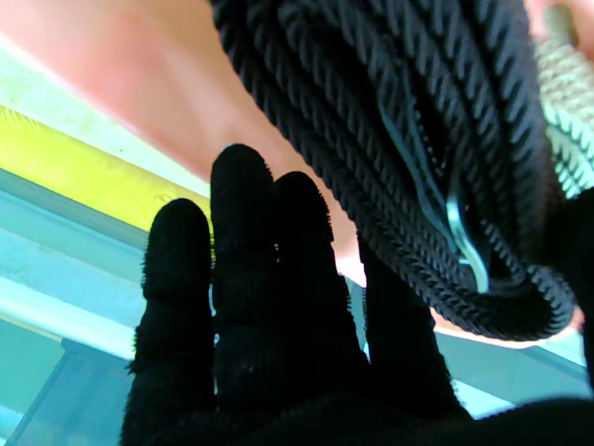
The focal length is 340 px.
camera depth of the spot at pixel <55, 124>: 0.351 m
measured distance the spot at pixel <55, 412> to the spot at pixel <131, 222>: 0.172 m
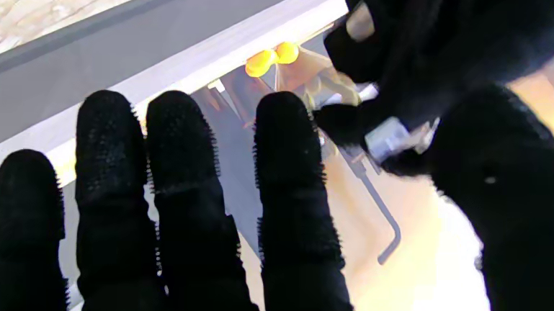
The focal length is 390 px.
camera depth of the spot at pixel <465, 250>: 0.639 m
measured distance the spot at pixel <220, 147> to the spot at pixel <256, 204>: 0.079 m
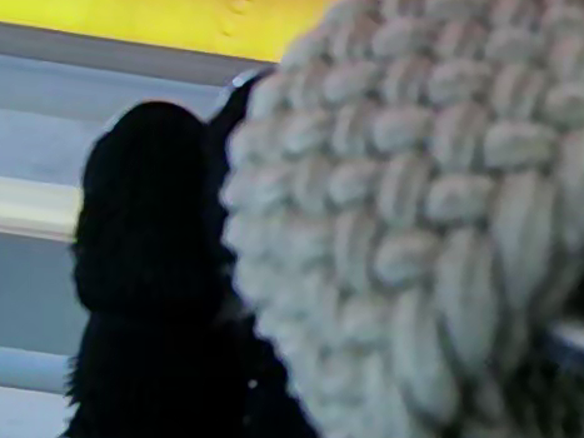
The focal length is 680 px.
camera depth of the spot at pixel <110, 252>: 0.107 m
measured distance the spot at pixel <245, 38> to the spot at pixel <76, 65>: 0.094 m
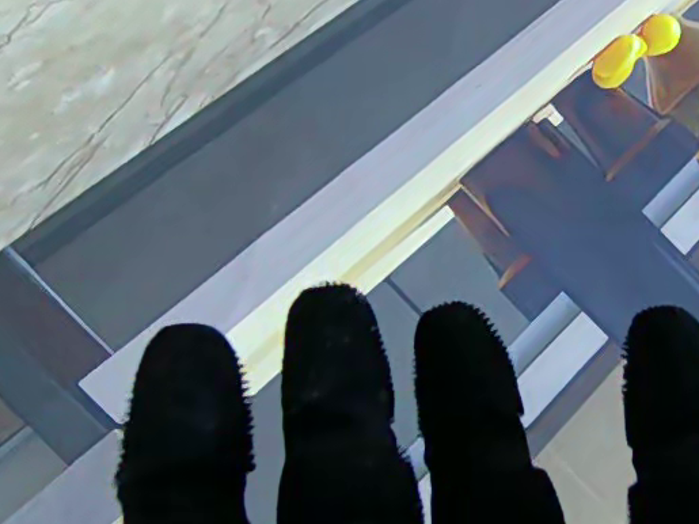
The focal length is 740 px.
camera depth of the spot at pixel <493, 178>: 0.502 m
measured distance the spot at pixel <166, 432> to the spot at pixel <607, 517>: 0.417 m
